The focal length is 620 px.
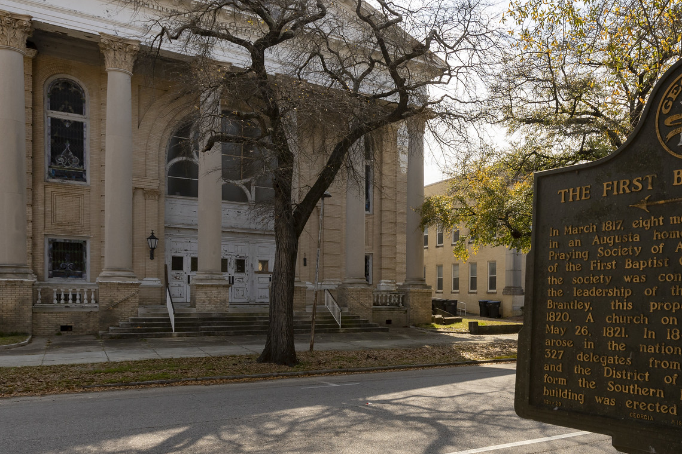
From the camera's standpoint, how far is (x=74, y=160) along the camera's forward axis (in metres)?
27.4

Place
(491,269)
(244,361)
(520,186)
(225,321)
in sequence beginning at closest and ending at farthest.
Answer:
1. (244,361)
2. (520,186)
3. (225,321)
4. (491,269)

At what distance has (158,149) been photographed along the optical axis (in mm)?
28621

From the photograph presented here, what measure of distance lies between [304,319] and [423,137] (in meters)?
10.2

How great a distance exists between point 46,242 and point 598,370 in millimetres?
26894

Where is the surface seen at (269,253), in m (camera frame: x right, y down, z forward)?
(-3.25, 1.30, 30.48)

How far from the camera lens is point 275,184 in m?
16.3

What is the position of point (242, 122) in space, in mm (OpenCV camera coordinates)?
(-2442, -2691, 16690)

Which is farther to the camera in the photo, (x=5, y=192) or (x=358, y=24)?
(x=5, y=192)

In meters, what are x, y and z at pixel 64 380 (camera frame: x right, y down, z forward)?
(-5.45, 3.13, 13.51)

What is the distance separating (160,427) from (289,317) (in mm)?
7168

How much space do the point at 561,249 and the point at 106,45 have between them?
80.3 ft

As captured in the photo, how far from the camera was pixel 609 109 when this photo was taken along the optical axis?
17.5m

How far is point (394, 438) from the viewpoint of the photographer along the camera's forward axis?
315 inches

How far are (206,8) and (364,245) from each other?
18078mm

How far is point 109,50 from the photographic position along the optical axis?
24776 mm

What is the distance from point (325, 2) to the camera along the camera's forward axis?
18.6 meters

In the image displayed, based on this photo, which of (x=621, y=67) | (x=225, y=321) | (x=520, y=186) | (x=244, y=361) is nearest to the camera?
(x=621, y=67)

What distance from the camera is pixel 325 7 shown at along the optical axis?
1607 centimetres

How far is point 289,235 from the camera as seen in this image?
1647 centimetres

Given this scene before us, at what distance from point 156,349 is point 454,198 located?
1300cm

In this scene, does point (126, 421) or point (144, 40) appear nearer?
point (126, 421)
